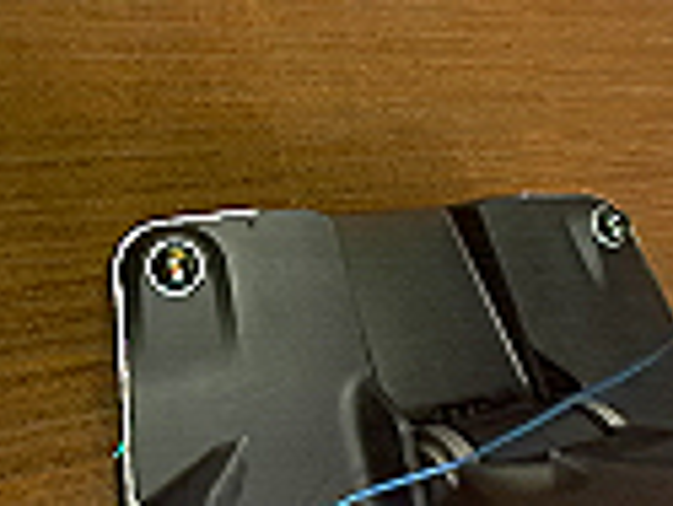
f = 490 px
(1) How far off is the surface at <234, 271> from whoever took this picture?
[a] 47.7 centimeters [b] 73.1 centimeters [c] 31.2 centimeters
Solution: [a] 47.7 centimeters
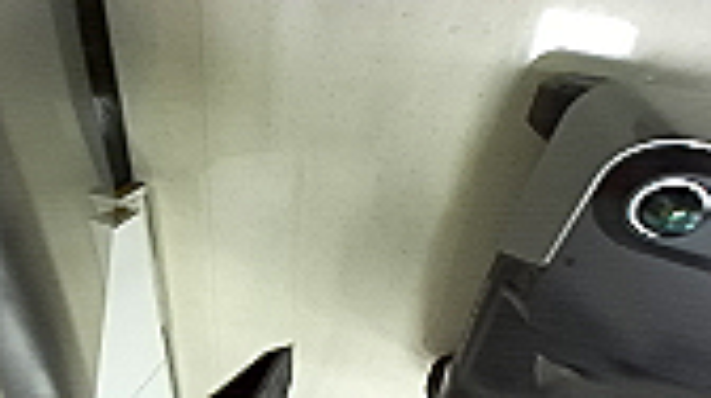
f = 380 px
(2) How far off is the surface at <179, 277> from whoever took this picture?
[a] 213.6 centimeters [b] 462.1 centimeters [c] 999.8 centimeters [d] 98.7 centimeters
Solution: [d] 98.7 centimeters
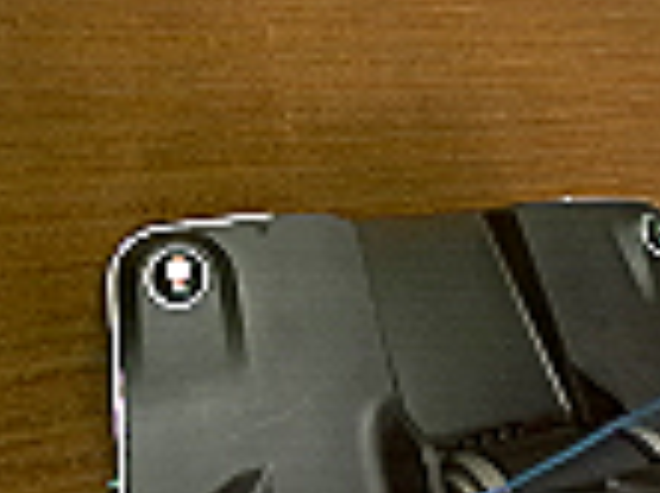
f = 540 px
(3) How far off is the surface at <657, 44> from whoever took this picture?
[a] 101.3 centimeters [b] 10.7 centimeters [c] 47.9 centimeters [d] 22.6 centimeters
Solution: [a] 101.3 centimeters
